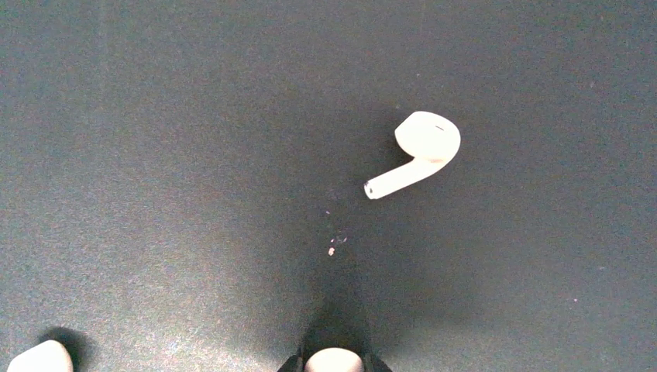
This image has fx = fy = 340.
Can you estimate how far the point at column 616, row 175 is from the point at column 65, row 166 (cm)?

17.6 centimeters

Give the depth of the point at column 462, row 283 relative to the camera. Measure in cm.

10.9 centimeters

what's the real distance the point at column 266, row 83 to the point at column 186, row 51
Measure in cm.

2.7 centimeters

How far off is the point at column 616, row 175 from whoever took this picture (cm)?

10.7 centimeters

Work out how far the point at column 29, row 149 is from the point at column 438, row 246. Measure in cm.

13.4 centimeters

